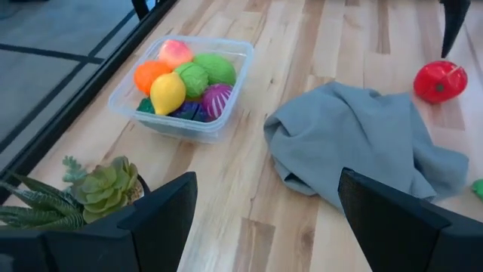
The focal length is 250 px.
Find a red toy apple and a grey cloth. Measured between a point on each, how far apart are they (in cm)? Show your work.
Red toy apple: at (441, 78), depth ~ 32.7 cm
Grey cloth: at (343, 127), depth ~ 29.6 cm
Gap across the image ~ 16.2 cm
Depth gap = 32.7 - 29.6 = 3.1 cm
Total distance = sqrt(gap across the image**2 + depth gap**2) = sqrt(16.2**2 + 3.1**2) = 16.5 cm
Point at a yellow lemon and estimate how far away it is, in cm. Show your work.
Location: (168, 88)
Edge pixels: (162, 75), (174, 110)
Size in pixels = sqrt((174 - 162)**2 + (110 - 75)**2) = 37 px
Physical size ~ 4.8 cm
Distance from the camera = focal length * physical size / size in pixels = 250 * 4.8 / 37 = 32.4 cm
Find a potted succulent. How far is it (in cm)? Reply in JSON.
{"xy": [106, 189], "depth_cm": 23.9}
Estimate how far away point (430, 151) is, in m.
0.270
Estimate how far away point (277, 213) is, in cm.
28.7
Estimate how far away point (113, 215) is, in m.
0.066
